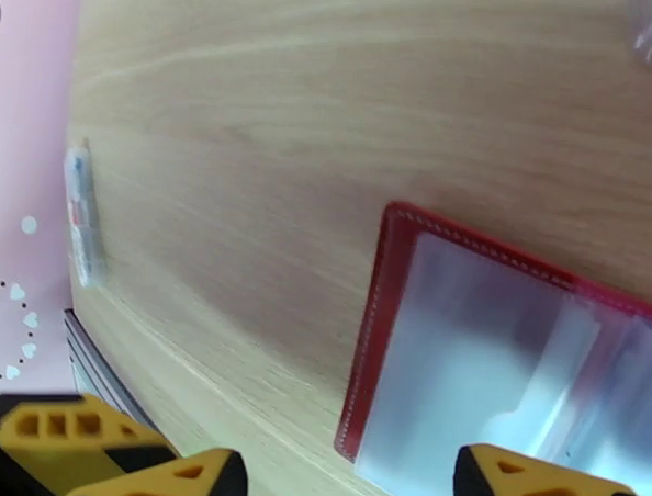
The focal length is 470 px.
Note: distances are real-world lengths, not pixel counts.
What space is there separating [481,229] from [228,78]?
0.449ft

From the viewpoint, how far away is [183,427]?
296mm

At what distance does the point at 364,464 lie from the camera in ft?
0.53

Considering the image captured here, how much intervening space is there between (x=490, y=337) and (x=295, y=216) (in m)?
0.09

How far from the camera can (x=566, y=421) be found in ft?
0.34

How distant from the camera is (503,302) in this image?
114mm

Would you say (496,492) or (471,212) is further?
(471,212)

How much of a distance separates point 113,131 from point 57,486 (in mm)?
268

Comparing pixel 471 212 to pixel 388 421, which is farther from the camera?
pixel 388 421

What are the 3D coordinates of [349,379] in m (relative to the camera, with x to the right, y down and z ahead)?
(0.008, 0.048, 0.165)

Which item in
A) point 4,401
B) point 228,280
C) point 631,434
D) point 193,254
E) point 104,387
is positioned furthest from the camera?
point 104,387

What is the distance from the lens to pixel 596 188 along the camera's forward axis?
0.10m

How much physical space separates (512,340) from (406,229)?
0.151 ft

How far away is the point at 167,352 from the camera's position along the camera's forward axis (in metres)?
0.29

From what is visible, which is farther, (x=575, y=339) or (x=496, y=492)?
(x=575, y=339)

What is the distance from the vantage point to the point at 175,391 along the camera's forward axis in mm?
293

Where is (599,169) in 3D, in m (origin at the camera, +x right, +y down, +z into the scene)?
(0.067, -0.019, 0.097)

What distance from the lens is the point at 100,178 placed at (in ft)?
1.14

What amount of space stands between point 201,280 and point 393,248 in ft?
0.43

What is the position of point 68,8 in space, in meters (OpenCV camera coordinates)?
(-0.310, -0.281, 0.421)

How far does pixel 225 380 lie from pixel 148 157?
0.471 feet

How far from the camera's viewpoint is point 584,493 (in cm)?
6.2

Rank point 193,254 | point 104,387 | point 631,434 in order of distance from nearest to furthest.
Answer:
point 631,434 < point 193,254 < point 104,387
